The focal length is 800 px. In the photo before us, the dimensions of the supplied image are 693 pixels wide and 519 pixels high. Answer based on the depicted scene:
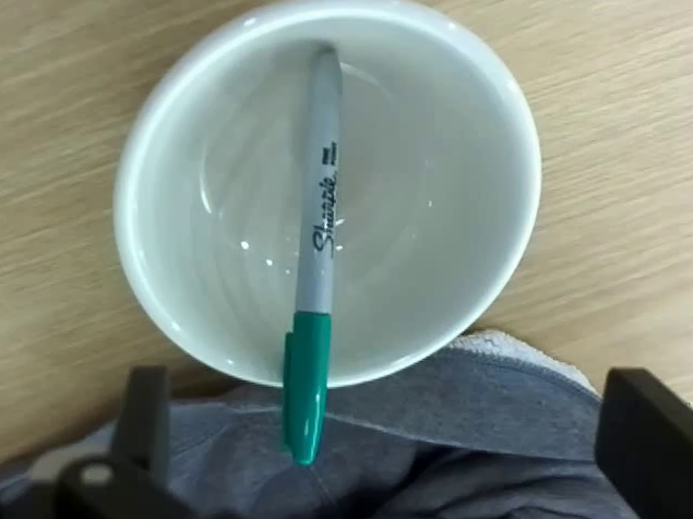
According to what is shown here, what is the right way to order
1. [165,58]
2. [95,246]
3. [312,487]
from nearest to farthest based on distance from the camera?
[165,58] → [95,246] → [312,487]

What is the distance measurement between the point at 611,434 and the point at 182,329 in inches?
5.38

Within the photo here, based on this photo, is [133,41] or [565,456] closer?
[133,41]

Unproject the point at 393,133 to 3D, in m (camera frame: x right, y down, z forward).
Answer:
(0.016, -0.045, 0.297)

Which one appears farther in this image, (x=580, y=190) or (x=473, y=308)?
(x=580, y=190)

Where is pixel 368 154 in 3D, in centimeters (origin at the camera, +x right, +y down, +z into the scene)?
(0.7, -3.8, 29.8)

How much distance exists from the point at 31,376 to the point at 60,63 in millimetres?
134

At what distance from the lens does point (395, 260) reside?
31.1cm

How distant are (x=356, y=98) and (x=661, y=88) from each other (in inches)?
4.63

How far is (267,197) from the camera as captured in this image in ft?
0.975

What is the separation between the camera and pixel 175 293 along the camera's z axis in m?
0.251

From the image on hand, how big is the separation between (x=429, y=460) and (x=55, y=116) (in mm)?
219

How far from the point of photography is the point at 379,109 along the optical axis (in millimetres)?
292

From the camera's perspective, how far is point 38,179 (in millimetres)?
285

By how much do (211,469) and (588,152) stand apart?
0.672ft

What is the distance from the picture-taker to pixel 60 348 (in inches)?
12.61

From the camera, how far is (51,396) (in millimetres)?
330

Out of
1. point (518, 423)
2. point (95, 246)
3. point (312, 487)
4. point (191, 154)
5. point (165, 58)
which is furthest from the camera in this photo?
point (312, 487)

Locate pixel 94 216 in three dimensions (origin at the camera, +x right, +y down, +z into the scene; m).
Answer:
(-0.096, -0.017, 0.297)

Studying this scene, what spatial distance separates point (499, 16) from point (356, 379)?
136mm

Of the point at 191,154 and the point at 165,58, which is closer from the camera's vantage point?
the point at 191,154

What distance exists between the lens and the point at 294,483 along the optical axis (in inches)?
14.37

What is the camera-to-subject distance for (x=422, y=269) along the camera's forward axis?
0.988ft
